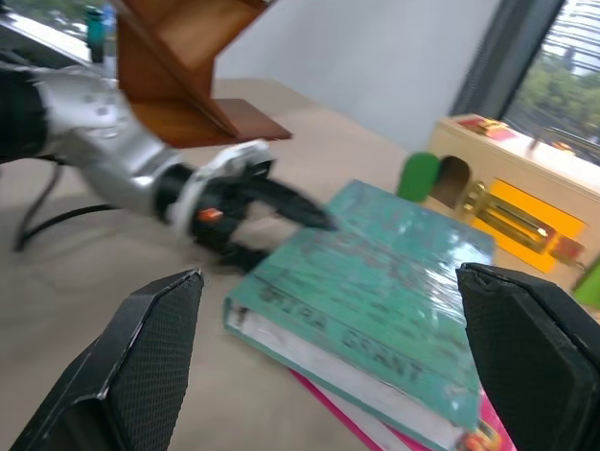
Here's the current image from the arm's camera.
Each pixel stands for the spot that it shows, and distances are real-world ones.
Give an estimate of the distance between the point at <19, 255> and the point at <358, 191>.
30.7 cm
What's the camera's distance to the point at <453, 373>?
22.9 cm
Report the depth value at the point at <358, 191>.
40.5 cm
what is distance between the point at <453, 373> and the point at <231, 329>
14.6 cm
From the camera, how far is the point at <487, 307>?
8.6 cm
